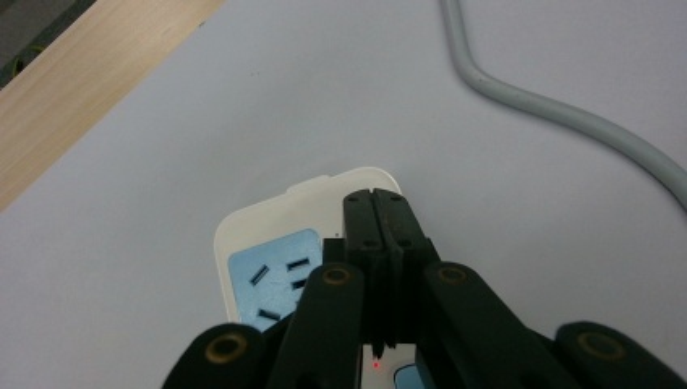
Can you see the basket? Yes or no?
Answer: No
